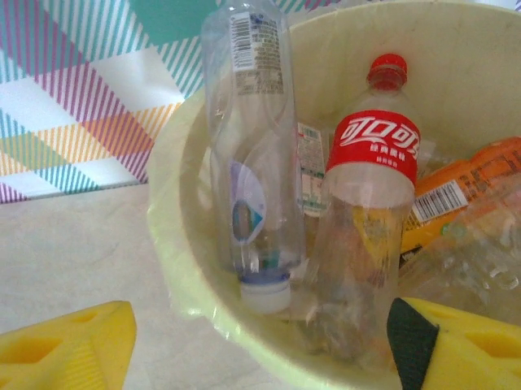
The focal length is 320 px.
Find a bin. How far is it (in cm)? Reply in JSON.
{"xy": [460, 48], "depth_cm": 24.1}
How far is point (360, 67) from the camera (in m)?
0.284
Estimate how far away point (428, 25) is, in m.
0.240
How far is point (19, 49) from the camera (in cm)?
36.9
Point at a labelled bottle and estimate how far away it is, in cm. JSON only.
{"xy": [368, 192], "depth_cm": 20.5}
